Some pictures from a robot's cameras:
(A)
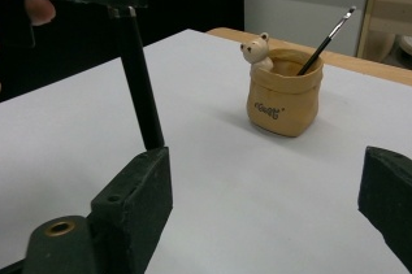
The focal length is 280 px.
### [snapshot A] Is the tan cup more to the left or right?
right

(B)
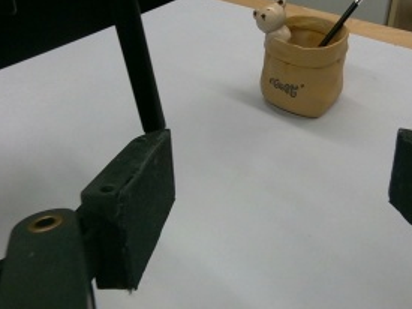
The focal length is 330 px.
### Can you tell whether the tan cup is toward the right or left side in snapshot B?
right

